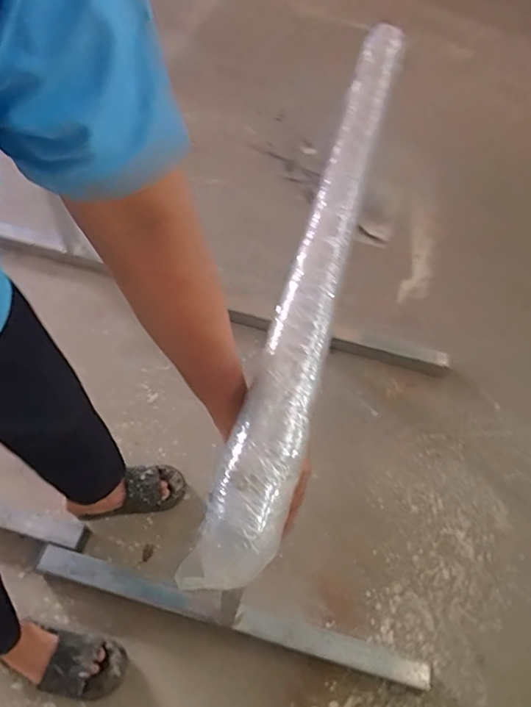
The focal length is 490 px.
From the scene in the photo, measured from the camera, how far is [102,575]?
0.974 m

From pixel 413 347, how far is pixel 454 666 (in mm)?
735

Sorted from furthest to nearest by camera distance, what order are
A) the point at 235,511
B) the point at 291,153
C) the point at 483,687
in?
the point at 291,153 → the point at 483,687 → the point at 235,511

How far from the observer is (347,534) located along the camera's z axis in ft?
3.578

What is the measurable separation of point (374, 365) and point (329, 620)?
627 millimetres

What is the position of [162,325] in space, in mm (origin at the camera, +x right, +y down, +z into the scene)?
(-82, -22, 394)

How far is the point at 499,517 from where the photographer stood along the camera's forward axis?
1.115m

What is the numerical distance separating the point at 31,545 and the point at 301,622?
0.575 m

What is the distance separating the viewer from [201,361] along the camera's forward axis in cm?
40.5

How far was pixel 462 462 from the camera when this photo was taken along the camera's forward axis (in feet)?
3.855

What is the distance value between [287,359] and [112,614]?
83.0 centimetres

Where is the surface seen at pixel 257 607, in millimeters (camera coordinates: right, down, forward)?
(-15, 490, 954)

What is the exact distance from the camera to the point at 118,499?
3.466 feet

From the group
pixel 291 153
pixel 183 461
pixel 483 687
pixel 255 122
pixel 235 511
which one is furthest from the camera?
pixel 255 122

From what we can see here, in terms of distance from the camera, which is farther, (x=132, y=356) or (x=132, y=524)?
(x=132, y=356)

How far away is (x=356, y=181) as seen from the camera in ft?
1.792

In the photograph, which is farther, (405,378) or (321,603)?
(405,378)

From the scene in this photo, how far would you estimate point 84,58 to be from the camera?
0.754ft

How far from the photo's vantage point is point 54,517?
1.041m

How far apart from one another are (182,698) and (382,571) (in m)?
0.459

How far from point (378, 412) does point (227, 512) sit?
38.38 inches

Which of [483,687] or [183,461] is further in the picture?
[183,461]

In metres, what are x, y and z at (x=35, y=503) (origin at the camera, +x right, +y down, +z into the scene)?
(-0.487, 0.319, 1.048)
